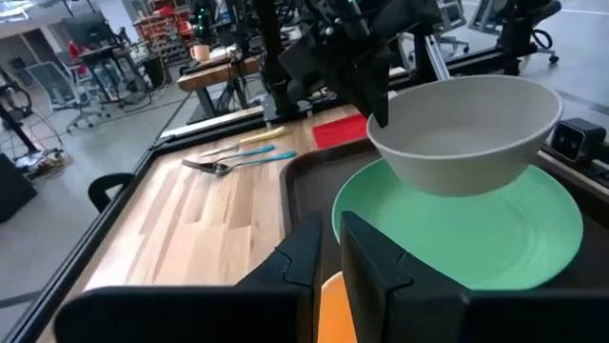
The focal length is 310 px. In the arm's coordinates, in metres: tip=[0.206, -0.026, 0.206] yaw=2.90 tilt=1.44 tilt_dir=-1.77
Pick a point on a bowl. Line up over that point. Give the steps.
Bowl: pixel (458, 143)
Spot straight below the gripper: below the picture
Gap right in the picture ~ 0.137 m
Gap up in the picture ~ 0.233 m
Picture right, in the arm's axes = (cos(yaw), sin(yaw)) = (cos(2.90), sin(2.90)) = (-0.971, 0.239)
Picture up, in the arm's axes = (-sin(yaw), cos(yaw)) = (-0.239, -0.971)
Move = gap right * picture right + gap up * picture up = 0.137 * (-0.971, 0.239) + 0.233 * (-0.239, -0.971) = (-0.189, -0.194) m
New position = tip + move = (0.206, -0.026) + (-0.189, -0.194) = (0.017, -0.220) m
Length of the move = sqrt((-0.189)**2 + (-0.194)**2) = 0.271 m
Lined up to begin with (within 0.02 m)? 0.271 >= 0.02, so no
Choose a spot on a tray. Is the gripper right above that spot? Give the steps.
Tray: pixel (316, 174)
Spot straight below the gripper: below the picture
Gap right in the picture ~ -0.043 m
Gap up in the picture ~ 0.400 m
Picture right, in the arm's axes = (cos(yaw), sin(yaw)) = (cos(2.90), sin(2.90)) = (-0.971, 0.239)
Picture up, in the arm's axes = (-sin(yaw), cos(yaw)) = (-0.239, -0.971)
Move = gap right * picture right + gap up * picture up = -0.043 * (-0.971, 0.239) + 0.400 * (-0.239, -0.971) = (-0.054, -0.399) m
New position = tip + move = (0.206, -0.026) + (-0.054, -0.399) = (0.152, -0.425) m
Length of the move = sqrt((-0.054)**2 + (-0.399)**2) = 0.403 m
Lined up (within 0.02 m)? 0.403 >= 0.02, so no
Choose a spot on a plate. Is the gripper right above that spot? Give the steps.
Plate: pixel (498, 238)
Spot straight below the gripper: below the picture
Gap right in the picture ~ 0.158 m
Gap up in the picture ~ 0.180 m
Picture right, in the arm's axes = (cos(yaw), sin(yaw)) = (cos(2.90), sin(2.90)) = (-0.971, 0.239)
Picture up, in the arm's axes = (-sin(yaw), cos(yaw)) = (-0.239, -0.971)
Move = gap right * picture right + gap up * picture up = 0.158 * (-0.971, 0.239) + 0.180 * (-0.239, -0.971) = (-0.196, -0.137) m
New position = tip + move = (0.206, -0.026) + (-0.196, -0.137) = (0.010, -0.163) m
Length of the move = sqrt((-0.196)**2 + (-0.137)**2) = 0.239 m
Lined up (within 0.02 m)? 0.239 >= 0.02, so no
